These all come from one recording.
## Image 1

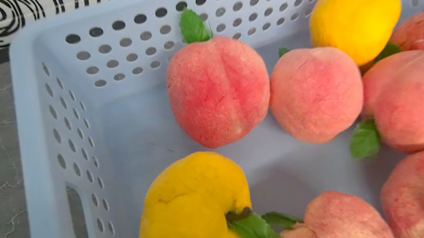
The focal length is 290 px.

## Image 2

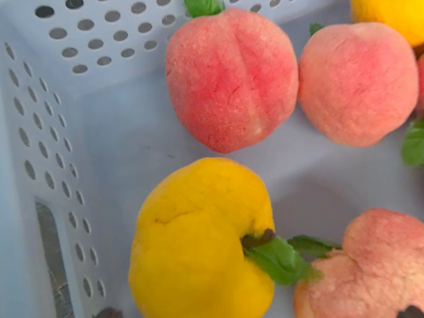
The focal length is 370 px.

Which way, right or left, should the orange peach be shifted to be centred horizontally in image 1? left
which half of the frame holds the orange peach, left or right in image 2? right
